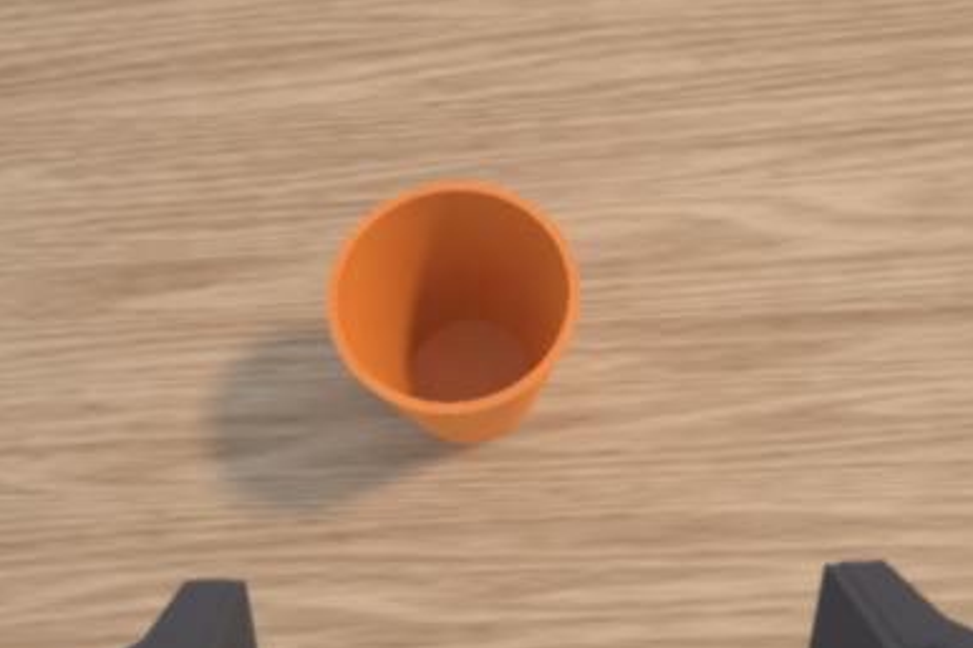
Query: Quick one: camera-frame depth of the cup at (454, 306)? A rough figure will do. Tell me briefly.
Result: Its depth is about 29cm.
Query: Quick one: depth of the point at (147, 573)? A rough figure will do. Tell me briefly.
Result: Its depth is about 28cm.
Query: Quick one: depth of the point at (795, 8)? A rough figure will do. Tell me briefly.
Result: Its depth is about 34cm.
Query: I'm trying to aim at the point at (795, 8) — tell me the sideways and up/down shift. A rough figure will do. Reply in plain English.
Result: Needs 14cm right and 10cm up to point at the point at (795, 8).
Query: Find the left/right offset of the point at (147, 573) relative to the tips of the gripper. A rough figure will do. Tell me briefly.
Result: That's 13cm left.
